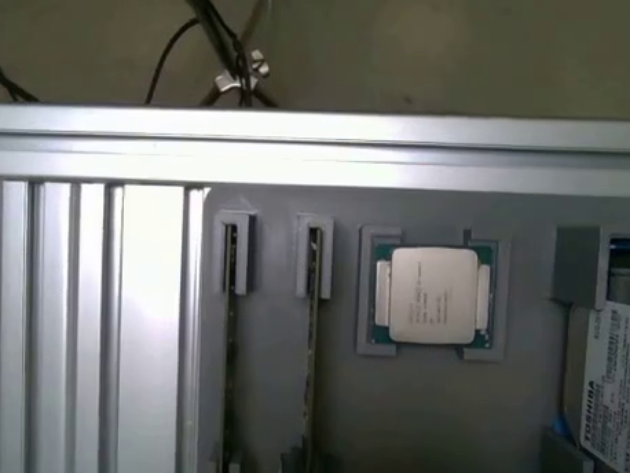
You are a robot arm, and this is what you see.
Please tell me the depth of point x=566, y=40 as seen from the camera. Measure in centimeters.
About 113.2 cm

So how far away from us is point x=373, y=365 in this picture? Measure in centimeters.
About 25.3 cm

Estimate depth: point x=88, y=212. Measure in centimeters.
About 26.1 cm

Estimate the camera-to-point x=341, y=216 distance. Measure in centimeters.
About 25.4 cm

